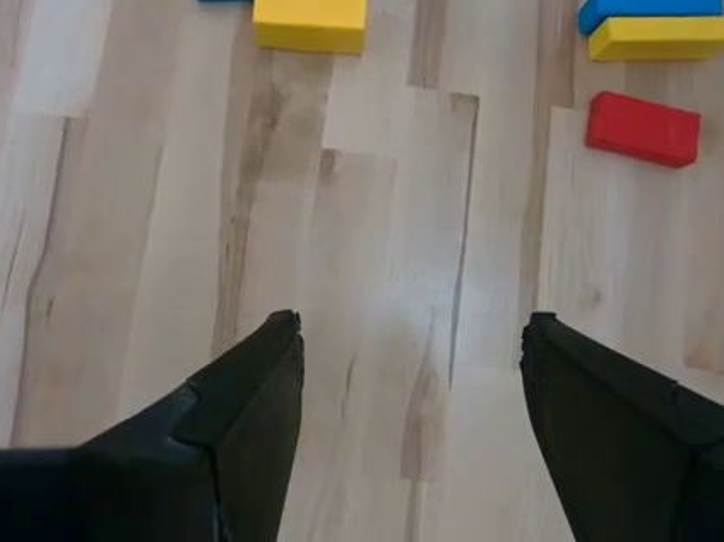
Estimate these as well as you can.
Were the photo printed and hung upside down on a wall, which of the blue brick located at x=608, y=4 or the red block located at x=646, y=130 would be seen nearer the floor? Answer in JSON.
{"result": "the blue brick"}
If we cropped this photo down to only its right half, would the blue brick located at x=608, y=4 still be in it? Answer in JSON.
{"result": "yes"}
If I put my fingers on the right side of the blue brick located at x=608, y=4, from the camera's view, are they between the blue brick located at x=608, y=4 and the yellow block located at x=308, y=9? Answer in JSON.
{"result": "no"}
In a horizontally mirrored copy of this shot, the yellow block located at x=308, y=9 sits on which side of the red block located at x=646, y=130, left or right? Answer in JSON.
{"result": "right"}
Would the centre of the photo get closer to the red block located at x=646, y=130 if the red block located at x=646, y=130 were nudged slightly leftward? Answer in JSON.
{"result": "yes"}
